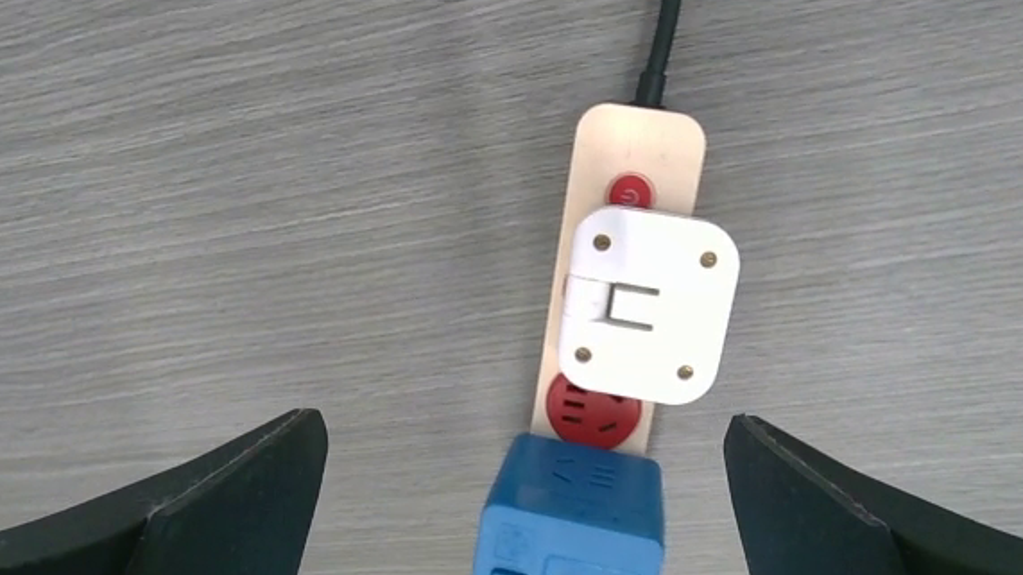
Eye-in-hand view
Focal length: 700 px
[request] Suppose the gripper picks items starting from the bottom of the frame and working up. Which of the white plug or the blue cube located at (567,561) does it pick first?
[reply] the blue cube
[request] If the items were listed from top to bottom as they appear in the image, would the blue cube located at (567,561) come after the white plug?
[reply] yes
